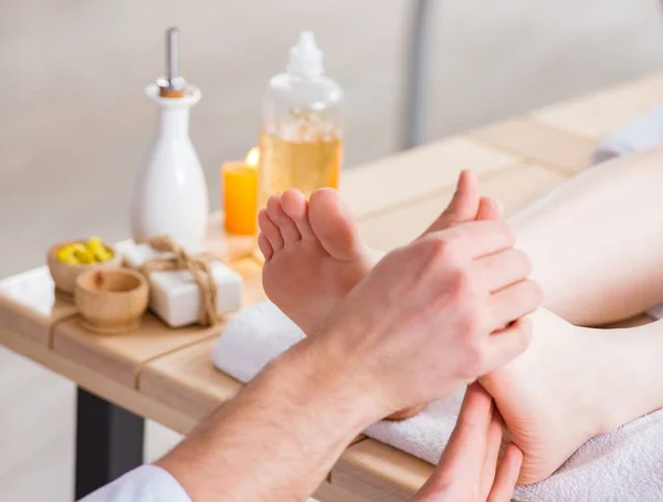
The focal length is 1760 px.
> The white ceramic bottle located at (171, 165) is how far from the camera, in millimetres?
1777 mm
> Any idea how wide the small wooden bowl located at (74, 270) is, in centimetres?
7.0 cm
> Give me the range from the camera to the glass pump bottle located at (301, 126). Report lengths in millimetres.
1825 mm
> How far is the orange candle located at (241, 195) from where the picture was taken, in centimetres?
189.4 cm
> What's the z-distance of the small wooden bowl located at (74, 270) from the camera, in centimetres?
170.9 cm
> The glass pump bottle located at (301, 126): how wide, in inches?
3.2 in
